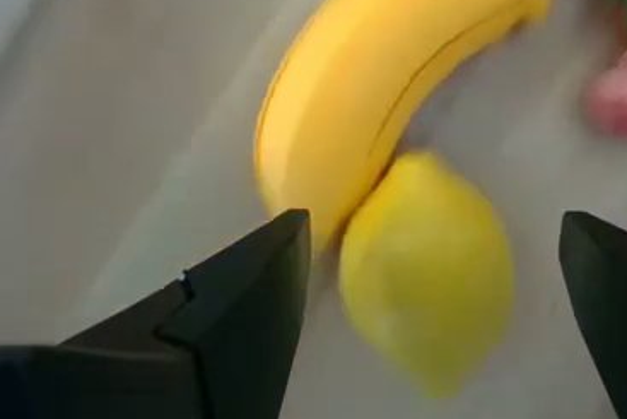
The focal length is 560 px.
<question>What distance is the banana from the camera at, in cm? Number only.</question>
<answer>13.1</answer>
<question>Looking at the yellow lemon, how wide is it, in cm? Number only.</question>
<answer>5.0</answer>
